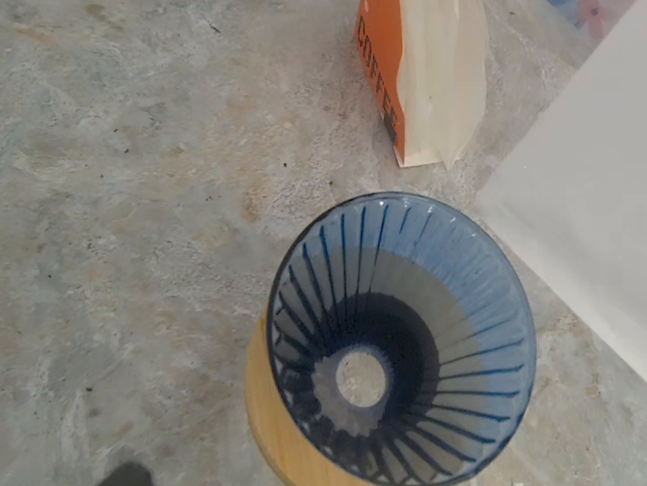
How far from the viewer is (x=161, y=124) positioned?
422 millimetres

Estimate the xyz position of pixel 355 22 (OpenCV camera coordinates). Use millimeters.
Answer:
(27, -177, 493)

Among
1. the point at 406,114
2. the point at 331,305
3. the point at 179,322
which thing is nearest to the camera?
the point at 331,305

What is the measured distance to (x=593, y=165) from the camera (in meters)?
0.12

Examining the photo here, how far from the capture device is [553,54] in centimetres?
52.9

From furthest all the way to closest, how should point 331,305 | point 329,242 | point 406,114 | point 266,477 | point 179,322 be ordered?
point 406,114 > point 179,322 > point 266,477 > point 331,305 > point 329,242

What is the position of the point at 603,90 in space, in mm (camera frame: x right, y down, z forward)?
(62, -31, 120)

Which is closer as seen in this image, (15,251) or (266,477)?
(266,477)

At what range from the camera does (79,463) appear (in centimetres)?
34.1

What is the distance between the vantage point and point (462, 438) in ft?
0.75

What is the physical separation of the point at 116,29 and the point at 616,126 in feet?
1.33

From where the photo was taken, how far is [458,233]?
0.761 feet

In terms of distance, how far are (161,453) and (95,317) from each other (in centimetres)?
7.9

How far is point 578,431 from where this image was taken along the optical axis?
38.7 cm

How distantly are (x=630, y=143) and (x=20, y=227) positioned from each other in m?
0.35

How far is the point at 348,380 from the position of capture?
27.3 cm

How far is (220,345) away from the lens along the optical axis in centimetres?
37.3

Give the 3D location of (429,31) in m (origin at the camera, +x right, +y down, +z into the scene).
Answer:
(0.071, -0.132, 0.377)

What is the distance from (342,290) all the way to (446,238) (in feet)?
0.16

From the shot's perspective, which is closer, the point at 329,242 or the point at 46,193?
the point at 329,242

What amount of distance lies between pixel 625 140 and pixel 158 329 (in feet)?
0.99

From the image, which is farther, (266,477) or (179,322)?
(179,322)
